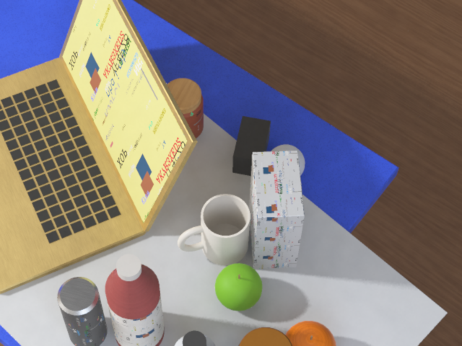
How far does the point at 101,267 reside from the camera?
151.5 cm

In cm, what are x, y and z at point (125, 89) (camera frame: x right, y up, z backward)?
(-15.0, 12.0, -150.9)

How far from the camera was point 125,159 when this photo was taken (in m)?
1.545

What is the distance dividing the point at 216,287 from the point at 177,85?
0.309 metres

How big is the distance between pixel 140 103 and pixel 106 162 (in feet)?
0.481

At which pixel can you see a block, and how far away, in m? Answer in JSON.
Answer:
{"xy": [250, 143], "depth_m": 1.563}

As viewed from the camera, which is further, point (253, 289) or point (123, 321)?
point (253, 289)

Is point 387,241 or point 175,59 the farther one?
point 387,241

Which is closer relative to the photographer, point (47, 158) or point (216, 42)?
point (47, 158)

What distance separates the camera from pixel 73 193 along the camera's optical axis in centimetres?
155.8

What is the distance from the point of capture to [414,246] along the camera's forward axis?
2.453 meters

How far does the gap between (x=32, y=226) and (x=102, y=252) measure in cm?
11.0

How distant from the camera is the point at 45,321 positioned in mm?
1472

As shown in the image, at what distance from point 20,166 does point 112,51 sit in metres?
0.226

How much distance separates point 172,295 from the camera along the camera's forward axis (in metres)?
1.495

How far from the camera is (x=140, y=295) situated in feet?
4.280

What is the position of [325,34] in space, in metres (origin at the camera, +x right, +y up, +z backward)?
(0.247, 0.359, -2.751)

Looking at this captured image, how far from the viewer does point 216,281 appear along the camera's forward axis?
1459 millimetres

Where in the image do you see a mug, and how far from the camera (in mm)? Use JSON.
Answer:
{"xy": [222, 223], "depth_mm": 1545}
